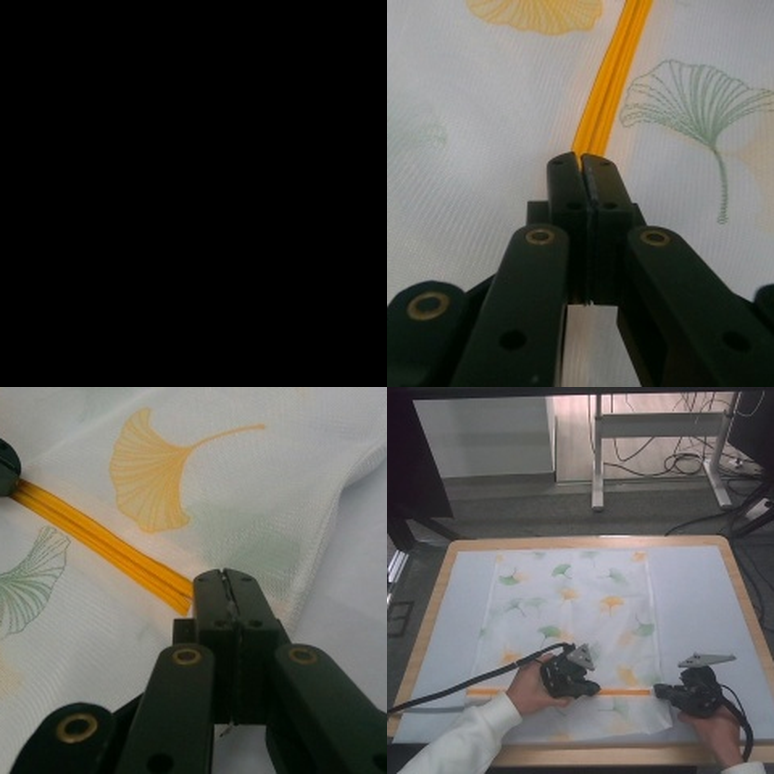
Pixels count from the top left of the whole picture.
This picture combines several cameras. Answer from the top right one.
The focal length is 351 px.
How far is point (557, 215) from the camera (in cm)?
7.8
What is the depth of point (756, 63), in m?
0.133
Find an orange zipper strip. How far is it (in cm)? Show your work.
Pixel: (612, 89)
Endpoints: (599, 72), (627, 81)
Span in the image = sqrt((627 - 599)^2 + (81 - 72)^2) = 29 px
True span ≈ 1.0 cm
Depth = focal length * true span / span in the image = 351 * 1.0 / 29 = 12.1 cm
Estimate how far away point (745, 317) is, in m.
0.049
